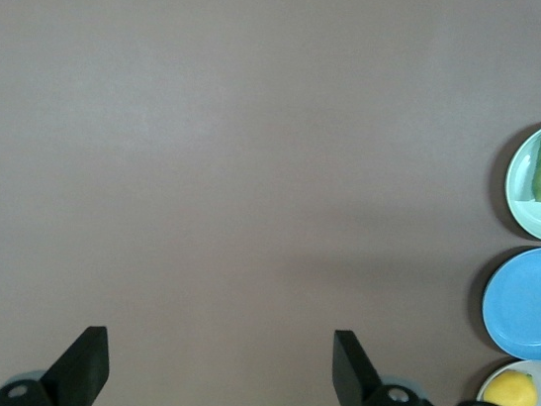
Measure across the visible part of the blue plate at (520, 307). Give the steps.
True size ≈ 17.9 cm
Edge pixels: (520, 253), (520, 357)
Size in pixels = 357 - 253 = 104 px
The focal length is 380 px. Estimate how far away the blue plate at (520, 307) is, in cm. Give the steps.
Distance from the camera = focal length × true size / size in pixels = 380 × 17.9 / 104 = 65.4 cm
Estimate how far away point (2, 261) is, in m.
0.674
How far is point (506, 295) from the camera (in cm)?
64.5
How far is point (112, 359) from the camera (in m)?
0.691
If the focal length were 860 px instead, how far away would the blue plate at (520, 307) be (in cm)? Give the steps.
Distance from the camera = focal length × true size / size in pixels = 860 × 17.9 / 104 = 148.0 cm
